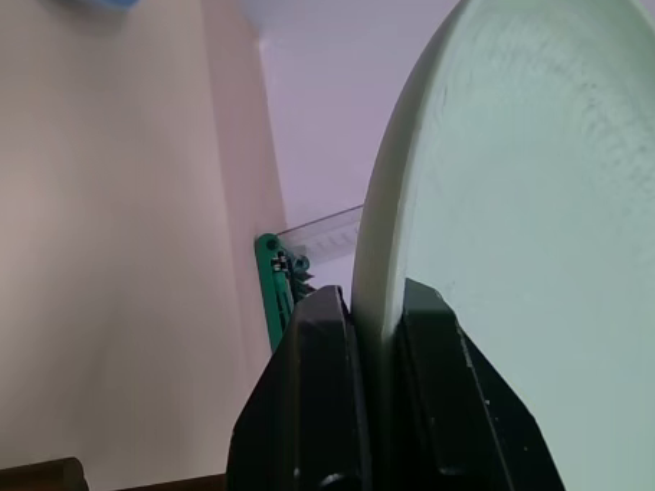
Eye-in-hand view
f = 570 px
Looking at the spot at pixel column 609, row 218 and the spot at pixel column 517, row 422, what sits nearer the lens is the spot at pixel column 517, row 422.
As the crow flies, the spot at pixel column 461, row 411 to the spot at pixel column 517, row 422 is seven millimetres.
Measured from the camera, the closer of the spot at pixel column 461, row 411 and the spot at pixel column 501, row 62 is the spot at pixel column 461, row 411.
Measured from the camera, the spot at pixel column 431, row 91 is eighty-nine millimetres away.
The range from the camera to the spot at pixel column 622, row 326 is one hundred eighty-five millimetres.
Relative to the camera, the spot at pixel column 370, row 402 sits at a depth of seventy-four millimetres.
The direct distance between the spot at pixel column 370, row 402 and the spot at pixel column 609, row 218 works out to one hundred forty-two millimetres.
